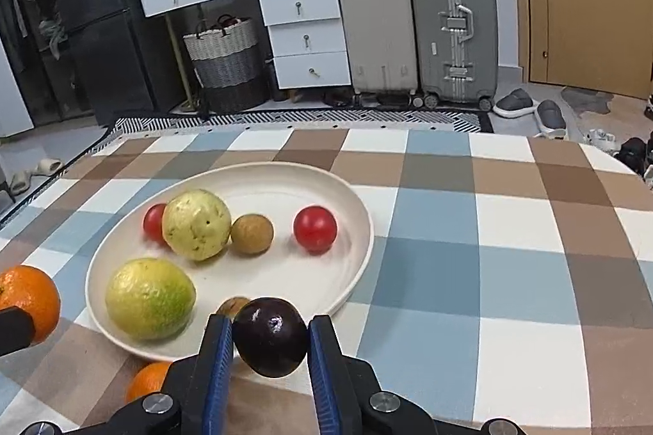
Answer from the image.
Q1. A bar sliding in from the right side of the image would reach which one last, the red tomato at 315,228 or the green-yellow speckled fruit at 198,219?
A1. the green-yellow speckled fruit

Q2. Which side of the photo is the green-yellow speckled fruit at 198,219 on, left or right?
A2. left

